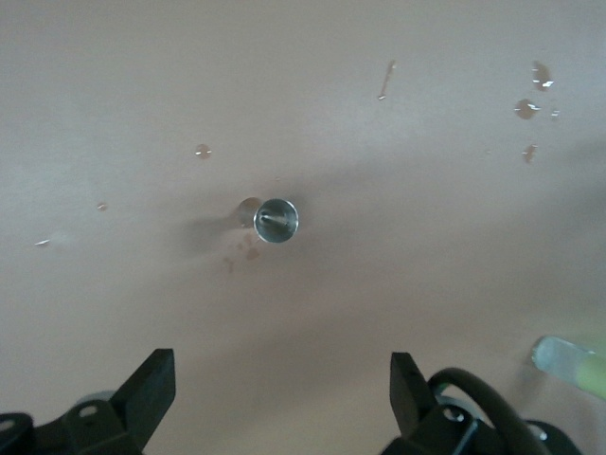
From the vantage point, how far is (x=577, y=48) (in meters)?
0.67

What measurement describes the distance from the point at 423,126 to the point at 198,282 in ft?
1.35

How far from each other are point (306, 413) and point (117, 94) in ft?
1.68

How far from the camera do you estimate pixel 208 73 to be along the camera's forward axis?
0.46 metres

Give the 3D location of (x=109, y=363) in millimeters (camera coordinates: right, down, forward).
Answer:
(-247, 165, 456)

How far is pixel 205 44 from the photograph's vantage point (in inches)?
17.80

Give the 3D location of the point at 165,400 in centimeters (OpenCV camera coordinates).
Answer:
(-5.4, 6.5, 14.1)

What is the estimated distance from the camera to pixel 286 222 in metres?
0.41

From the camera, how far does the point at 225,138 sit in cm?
47.4

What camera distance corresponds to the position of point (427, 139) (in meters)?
0.58

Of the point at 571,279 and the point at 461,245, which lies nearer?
the point at 461,245

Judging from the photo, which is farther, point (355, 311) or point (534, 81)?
point (534, 81)

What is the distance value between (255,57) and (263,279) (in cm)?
29.5

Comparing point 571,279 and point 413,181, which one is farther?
point 571,279

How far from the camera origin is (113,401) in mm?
117

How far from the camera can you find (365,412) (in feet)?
1.98

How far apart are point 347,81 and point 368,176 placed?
0.14 metres
